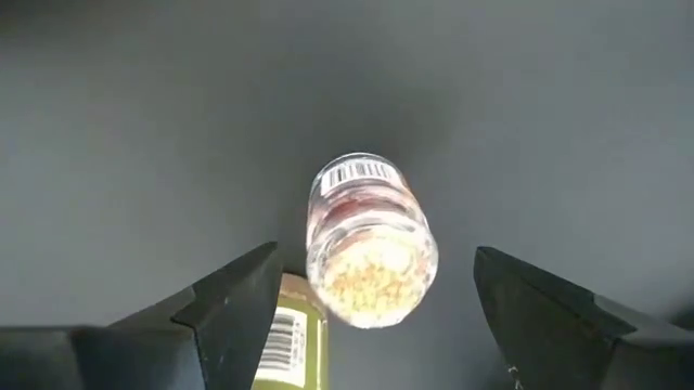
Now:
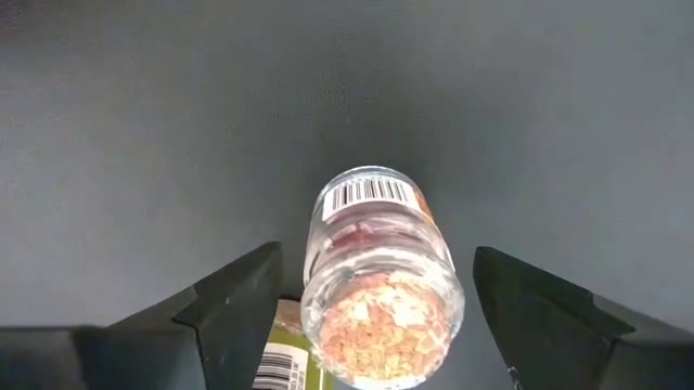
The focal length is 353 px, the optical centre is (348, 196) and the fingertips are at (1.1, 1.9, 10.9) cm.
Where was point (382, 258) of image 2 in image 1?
[370, 220]
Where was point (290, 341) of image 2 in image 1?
[292, 306]
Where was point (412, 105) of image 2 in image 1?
[393, 101]
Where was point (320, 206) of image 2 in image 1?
[317, 186]
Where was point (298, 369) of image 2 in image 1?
[300, 327]
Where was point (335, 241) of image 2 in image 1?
[332, 210]
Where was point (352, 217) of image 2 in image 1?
[346, 190]
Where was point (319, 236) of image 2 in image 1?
[318, 209]
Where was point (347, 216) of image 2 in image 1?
[342, 190]
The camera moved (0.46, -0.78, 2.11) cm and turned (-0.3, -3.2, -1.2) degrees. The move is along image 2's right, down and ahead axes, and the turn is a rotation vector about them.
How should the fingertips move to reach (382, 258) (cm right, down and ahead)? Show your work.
In image 1: (370, 220)
Lens distortion: small
Without the rotation = (370, 220) rotated by (0.3, 3.2, 1.2) degrees = (389, 219)
Shift in y = 219 - 258 = -39 px
Pixels from centre = 219 - 196 = 23 px
Depth = (focal length · move down - pixels from centre · move ahead) / shift = (353 · (-0.78) - 23 · 2.11) / (-39) = (-275.34 - 48.53) / (-39) = -323.87 / (-39) = 8.3 cm
Right of the camera = (x - centre x) · depth / focal length = (382 - 348) · 8.3 / 353 = 0.8 cm
Down from the camera = (y - centre y) · depth / focal length = (258 - 196) · 8.3 / 353 = 1.5 cm
Offset = (right, down, depth) - fingertips = (0.8, 1.5, 8.3) - (1.1, 1.9, 10.9) = (-0.3, -0.4, -2.6) cm
Between the fingers? maybe
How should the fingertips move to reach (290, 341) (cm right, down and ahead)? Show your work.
In image 1: (292, 306)
Lens distortion: small
Without the rotation = (292, 306) rotated by (0.3, 3.2, 1.2) degrees = (310, 302)
Shift in y = 302 - 341 = -39 px
Pixels from centre = 302 - 196 = 106 px
Depth = (focal length · move down - pixels from centre · move ahead) / shift = (353 · (-0.78) - 106 · 2.11) / (-39) = (-275.34 - 223.66) / (-39) = -499 / (-39) = 12.8 cm
Right of the camera = (x - centre x) · depth / focal length = (290 - 348) · 12.8 / 353 = -2.1 cm
Down from the camera = (y - centre y) · depth / focal length = (341 - 196) · 12.8 / 353 = 5.3 cm
Offset = (right, down, depth) - fingertips = (-2.1, 5.3, 12.8) - (1.1, 1.9, 10.9) = (-3.2, 3.4, 1.9) cm
Between the fingers? no
